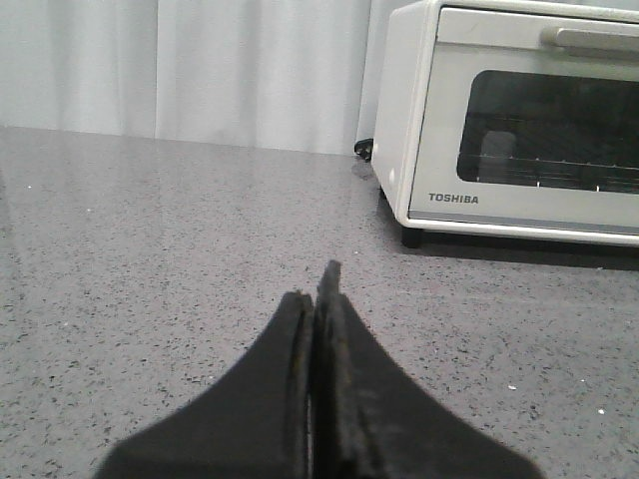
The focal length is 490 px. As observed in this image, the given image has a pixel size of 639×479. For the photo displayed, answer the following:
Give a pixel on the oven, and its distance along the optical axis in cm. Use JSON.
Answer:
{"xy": [430, 151], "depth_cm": 39.0}

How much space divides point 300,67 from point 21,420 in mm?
620

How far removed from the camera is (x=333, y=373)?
0.09 metres

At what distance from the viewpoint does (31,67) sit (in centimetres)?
72.8

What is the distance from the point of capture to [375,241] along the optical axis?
0.44m

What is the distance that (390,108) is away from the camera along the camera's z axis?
475 millimetres

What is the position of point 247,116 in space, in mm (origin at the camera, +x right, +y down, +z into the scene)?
(-114, -157, 763)

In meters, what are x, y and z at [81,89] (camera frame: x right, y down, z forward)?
(-0.359, -0.192, 0.741)

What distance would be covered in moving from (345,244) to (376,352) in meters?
0.34

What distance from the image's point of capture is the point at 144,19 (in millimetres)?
708

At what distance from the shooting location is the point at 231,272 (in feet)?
1.19

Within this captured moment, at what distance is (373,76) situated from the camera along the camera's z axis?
744 millimetres

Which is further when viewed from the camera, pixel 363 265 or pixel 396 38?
pixel 396 38

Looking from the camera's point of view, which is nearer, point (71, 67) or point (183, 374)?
point (183, 374)

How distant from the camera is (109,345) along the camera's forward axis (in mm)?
270

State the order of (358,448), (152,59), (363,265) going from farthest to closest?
(152,59) → (363,265) → (358,448)

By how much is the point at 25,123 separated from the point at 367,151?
1.731ft

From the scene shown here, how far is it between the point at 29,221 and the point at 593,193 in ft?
1.55
